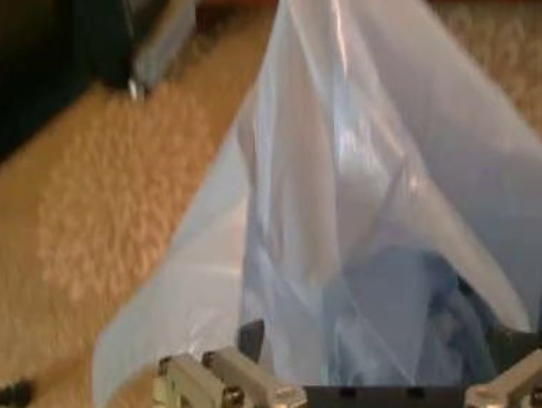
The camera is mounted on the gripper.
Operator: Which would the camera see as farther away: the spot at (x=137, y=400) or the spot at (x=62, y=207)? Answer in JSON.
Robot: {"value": "spot at (x=62, y=207)"}
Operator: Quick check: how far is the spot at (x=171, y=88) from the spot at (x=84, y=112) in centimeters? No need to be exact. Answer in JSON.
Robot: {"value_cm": 18}
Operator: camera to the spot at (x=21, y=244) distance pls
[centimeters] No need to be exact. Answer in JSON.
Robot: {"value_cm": 84}
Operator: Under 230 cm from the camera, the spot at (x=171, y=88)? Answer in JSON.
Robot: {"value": true}
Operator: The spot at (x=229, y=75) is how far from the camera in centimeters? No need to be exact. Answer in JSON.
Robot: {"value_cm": 88}
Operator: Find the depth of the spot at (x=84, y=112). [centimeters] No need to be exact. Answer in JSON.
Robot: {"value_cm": 96}
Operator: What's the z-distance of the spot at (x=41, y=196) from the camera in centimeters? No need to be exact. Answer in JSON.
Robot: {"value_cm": 88}
